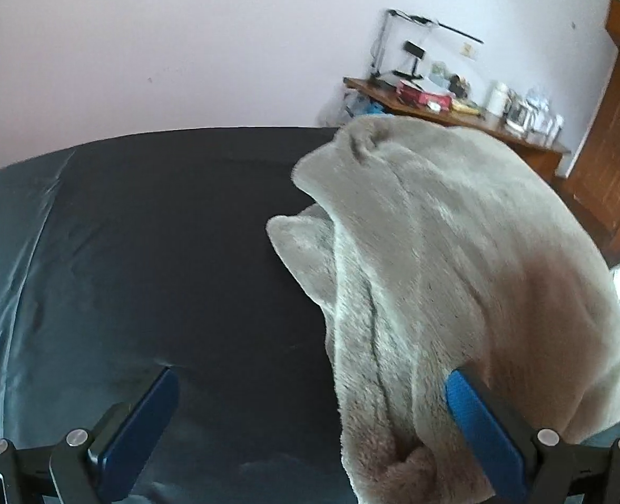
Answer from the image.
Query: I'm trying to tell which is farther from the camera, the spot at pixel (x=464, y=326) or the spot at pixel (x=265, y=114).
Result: The spot at pixel (x=265, y=114).
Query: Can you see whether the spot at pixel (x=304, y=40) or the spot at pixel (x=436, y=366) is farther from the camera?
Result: The spot at pixel (x=304, y=40).
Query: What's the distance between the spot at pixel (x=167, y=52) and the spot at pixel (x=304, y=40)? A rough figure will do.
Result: About 24 inches.
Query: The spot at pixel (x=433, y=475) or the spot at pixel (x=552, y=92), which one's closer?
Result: The spot at pixel (x=433, y=475).
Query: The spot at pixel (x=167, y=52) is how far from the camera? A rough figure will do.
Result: About 43 inches.
